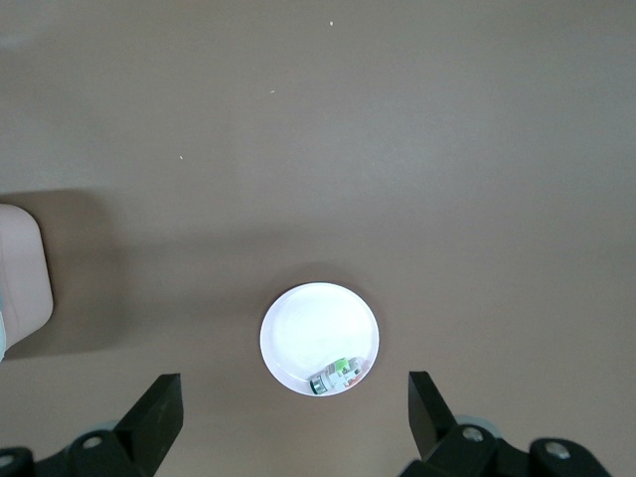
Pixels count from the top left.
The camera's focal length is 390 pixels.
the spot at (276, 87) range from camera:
564 millimeters
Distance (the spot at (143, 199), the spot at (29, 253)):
171 millimeters
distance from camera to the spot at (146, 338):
610 millimeters
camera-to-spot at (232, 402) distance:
625 millimeters
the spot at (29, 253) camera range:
540 millimeters
